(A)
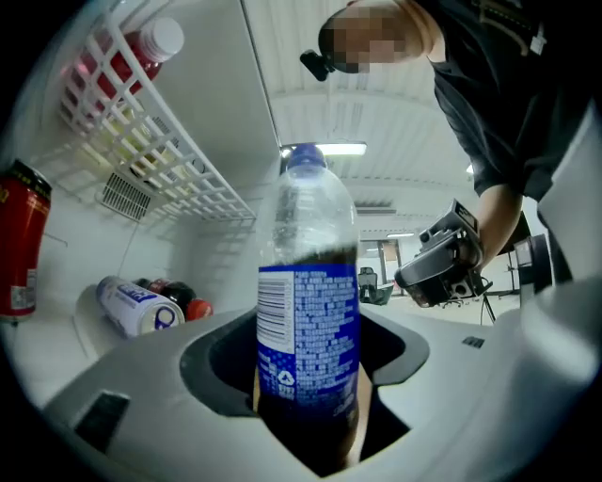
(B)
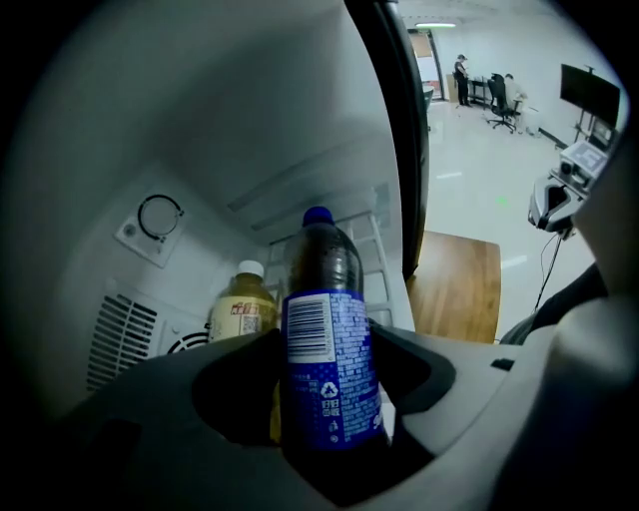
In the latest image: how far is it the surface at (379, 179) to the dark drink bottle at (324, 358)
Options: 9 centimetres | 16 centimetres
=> 16 centimetres
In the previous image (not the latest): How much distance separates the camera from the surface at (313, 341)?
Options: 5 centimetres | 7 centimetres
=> 7 centimetres
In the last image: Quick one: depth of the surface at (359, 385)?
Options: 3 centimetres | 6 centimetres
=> 6 centimetres
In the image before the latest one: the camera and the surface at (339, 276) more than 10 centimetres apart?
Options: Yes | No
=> No
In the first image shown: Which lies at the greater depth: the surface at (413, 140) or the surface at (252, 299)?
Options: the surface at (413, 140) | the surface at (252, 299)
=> the surface at (413, 140)
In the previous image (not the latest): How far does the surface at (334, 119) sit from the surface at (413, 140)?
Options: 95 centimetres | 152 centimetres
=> 152 centimetres
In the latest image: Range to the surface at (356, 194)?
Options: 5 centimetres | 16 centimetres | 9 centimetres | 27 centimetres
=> 16 centimetres
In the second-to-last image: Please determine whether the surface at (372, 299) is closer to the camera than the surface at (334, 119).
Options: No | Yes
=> No
